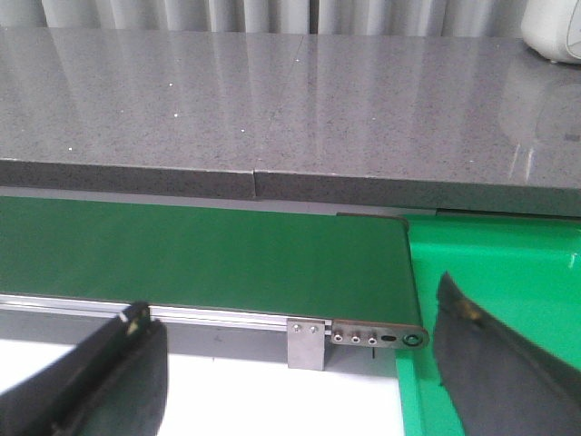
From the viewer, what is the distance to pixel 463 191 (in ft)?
1.71

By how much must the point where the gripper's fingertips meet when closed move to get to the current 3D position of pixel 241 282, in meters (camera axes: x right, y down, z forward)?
(-0.046, 0.038, 0.304)

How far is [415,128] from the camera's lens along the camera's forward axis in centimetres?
63.3

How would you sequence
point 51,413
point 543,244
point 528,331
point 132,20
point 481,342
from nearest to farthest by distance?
point 51,413
point 481,342
point 528,331
point 543,244
point 132,20

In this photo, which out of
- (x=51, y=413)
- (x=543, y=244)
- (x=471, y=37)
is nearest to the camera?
(x=51, y=413)

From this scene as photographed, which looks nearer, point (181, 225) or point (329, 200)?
point (181, 225)

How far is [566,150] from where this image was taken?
575 millimetres

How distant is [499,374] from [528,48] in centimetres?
104.8

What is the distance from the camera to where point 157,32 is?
108.1 cm

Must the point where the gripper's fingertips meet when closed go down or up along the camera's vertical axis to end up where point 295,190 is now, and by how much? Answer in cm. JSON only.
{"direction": "up", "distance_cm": 5.3}

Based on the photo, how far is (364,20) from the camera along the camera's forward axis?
1056 millimetres

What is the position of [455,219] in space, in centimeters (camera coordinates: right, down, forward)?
(20.7, 1.5, 55.4)

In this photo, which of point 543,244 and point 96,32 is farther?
point 96,32

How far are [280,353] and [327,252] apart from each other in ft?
0.36

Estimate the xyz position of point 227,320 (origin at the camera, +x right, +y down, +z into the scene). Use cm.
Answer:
(-5.3, 9.9, 39.4)

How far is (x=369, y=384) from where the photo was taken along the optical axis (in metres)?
0.41

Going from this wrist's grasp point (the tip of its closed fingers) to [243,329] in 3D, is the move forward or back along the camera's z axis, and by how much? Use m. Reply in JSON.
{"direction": "forward", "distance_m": 0.291}

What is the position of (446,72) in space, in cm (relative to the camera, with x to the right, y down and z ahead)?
(29.3, -25.0, 83.2)

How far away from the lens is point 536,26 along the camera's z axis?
85.1cm

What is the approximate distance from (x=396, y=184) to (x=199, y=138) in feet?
0.89

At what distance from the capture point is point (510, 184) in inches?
20.08

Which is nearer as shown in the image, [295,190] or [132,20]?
[295,190]

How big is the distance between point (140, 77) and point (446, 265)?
0.62 meters

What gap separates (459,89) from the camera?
755 millimetres

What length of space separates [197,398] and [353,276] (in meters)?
0.18

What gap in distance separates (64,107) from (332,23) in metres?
0.65

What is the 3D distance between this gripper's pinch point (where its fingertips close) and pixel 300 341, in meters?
0.30
